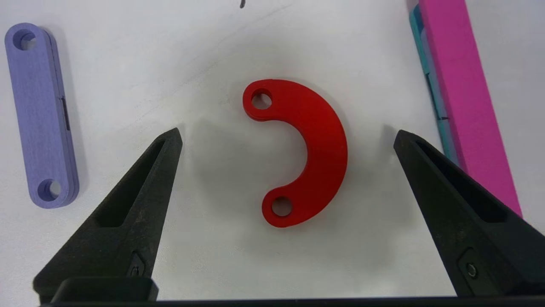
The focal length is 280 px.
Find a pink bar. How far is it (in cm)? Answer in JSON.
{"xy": [447, 24], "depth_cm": 12.9}
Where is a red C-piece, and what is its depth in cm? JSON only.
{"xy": [299, 108], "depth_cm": 13.0}
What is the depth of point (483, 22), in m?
0.143
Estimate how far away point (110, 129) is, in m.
0.134
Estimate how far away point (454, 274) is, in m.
0.083
